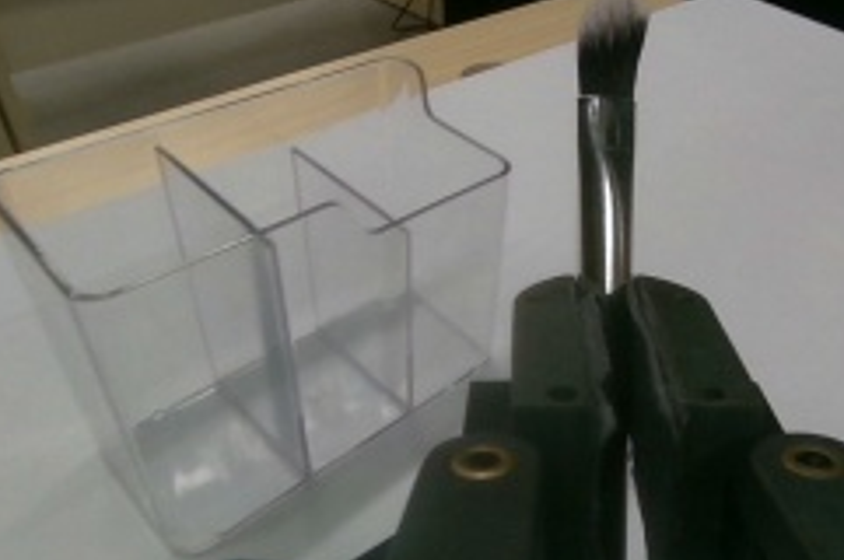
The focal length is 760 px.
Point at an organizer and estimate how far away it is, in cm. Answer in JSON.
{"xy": [257, 243], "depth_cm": 17.4}
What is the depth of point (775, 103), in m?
0.484
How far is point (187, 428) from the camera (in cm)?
19.2
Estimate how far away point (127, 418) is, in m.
0.178
